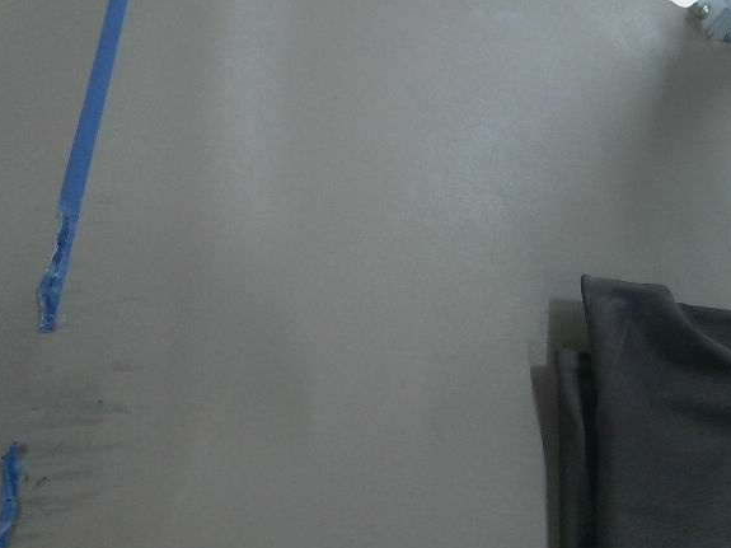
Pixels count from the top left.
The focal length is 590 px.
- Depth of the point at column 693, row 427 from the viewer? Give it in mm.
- 292 millimetres
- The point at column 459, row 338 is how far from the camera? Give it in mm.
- 285 millimetres
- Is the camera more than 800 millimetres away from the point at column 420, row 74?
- Nope
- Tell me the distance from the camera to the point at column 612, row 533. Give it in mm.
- 256 millimetres
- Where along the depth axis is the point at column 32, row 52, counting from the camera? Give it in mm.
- 297 millimetres
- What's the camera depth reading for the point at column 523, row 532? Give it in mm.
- 258 millimetres
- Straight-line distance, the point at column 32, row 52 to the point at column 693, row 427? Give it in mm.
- 380 millimetres
